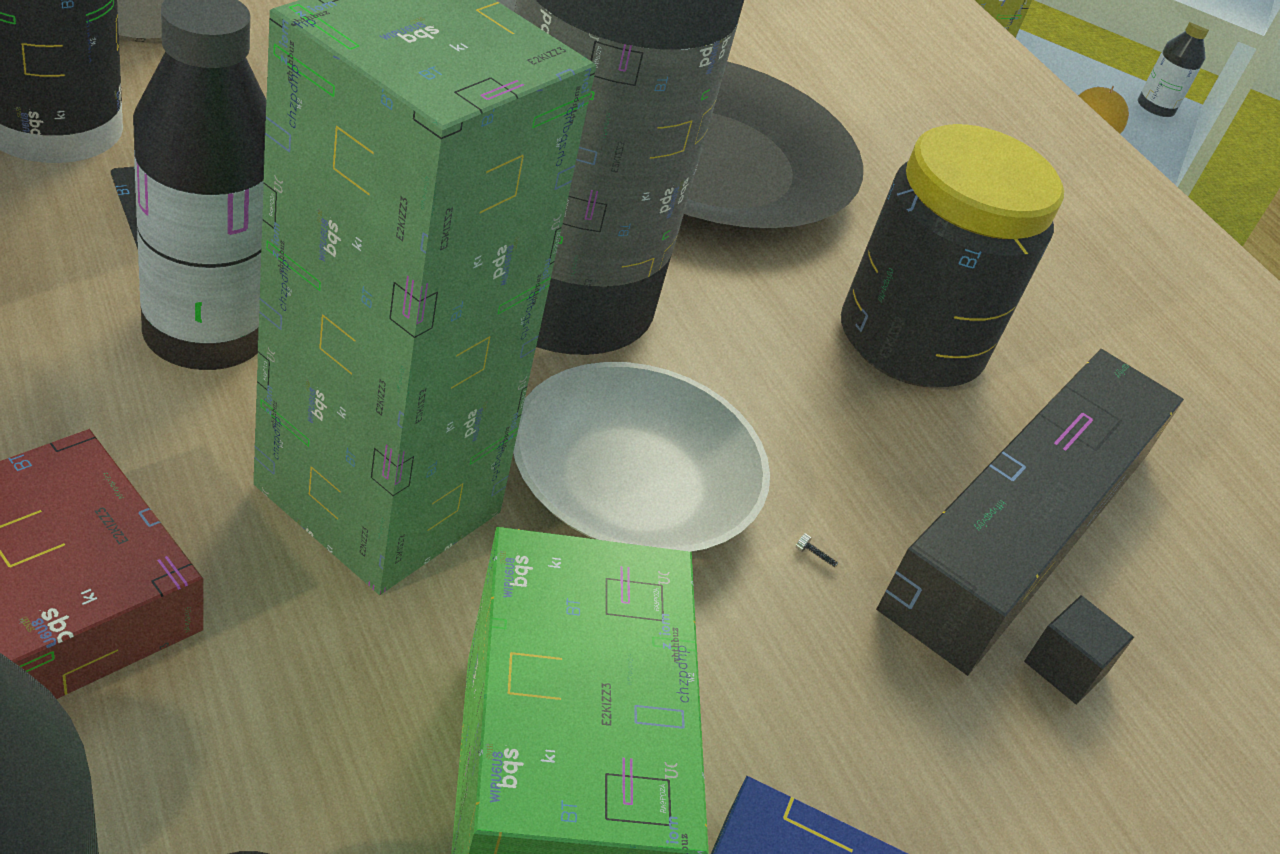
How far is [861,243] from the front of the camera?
0.744m

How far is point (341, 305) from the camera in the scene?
1.463 feet

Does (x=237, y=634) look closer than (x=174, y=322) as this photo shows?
Yes

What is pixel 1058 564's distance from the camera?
59.9cm

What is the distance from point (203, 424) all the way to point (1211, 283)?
0.549m

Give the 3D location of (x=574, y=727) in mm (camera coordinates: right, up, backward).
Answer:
(-19, -86, -404)

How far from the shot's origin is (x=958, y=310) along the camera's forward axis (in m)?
0.629

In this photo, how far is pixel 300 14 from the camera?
403mm

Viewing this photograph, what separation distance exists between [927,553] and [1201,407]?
0.813ft

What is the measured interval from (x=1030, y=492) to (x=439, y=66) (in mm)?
304

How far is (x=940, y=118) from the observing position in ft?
2.814

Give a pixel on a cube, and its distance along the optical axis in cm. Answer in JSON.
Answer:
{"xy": [1078, 649], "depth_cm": 53.6}

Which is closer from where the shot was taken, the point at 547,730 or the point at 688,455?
the point at 547,730

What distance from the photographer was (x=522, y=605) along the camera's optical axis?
432 millimetres

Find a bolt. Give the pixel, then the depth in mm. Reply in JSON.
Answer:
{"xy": [816, 551], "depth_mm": 571}

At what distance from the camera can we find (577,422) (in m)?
0.593

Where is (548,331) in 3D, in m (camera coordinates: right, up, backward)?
(-0.040, 0.042, -0.623)

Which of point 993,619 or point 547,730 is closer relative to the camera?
point 547,730

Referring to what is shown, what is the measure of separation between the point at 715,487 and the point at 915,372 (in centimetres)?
13.0
